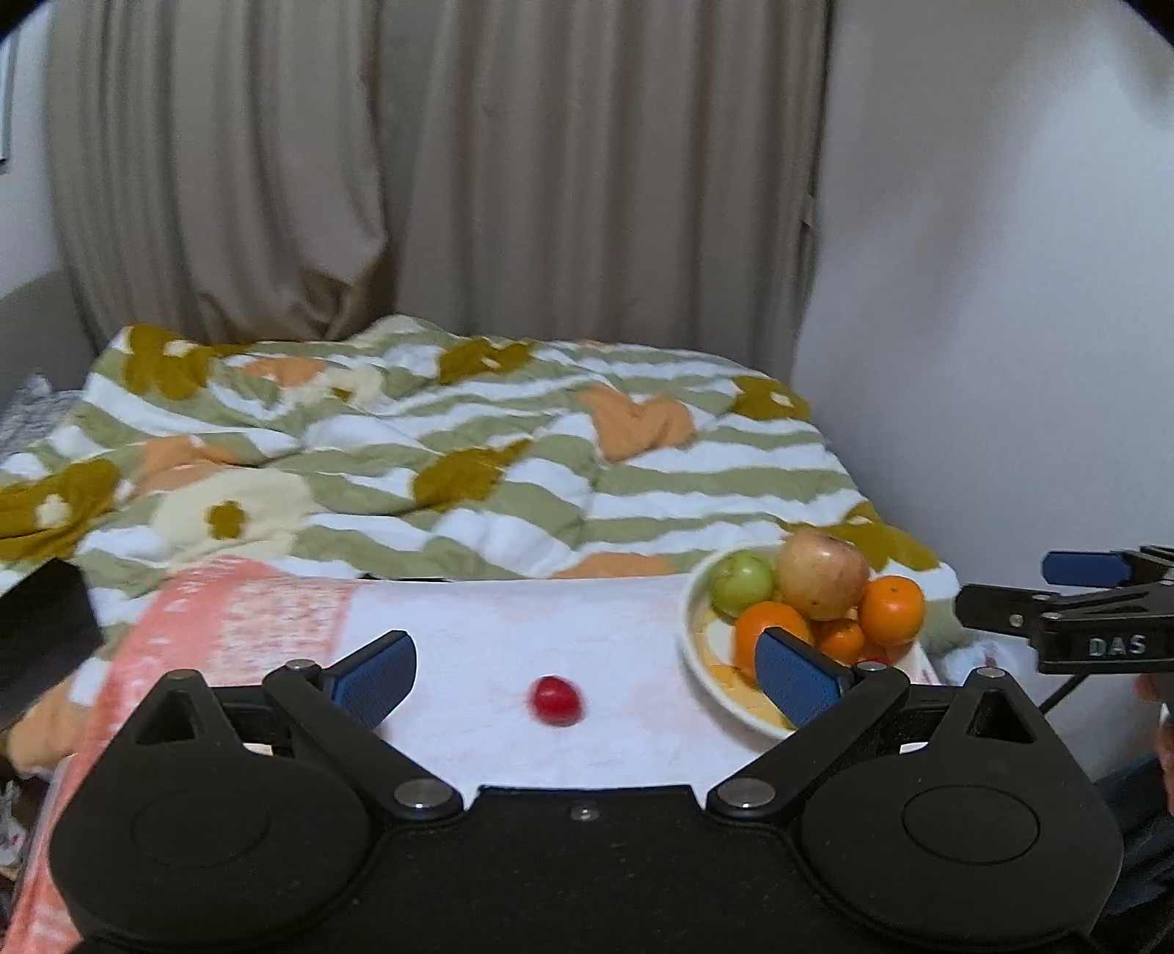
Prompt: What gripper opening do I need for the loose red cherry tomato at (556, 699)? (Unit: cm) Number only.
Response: 3.6

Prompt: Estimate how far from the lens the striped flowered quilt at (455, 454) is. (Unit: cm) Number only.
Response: 89.1

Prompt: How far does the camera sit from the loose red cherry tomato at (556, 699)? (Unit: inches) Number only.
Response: 13.3

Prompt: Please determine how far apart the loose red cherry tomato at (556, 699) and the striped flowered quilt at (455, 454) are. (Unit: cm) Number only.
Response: 62.5

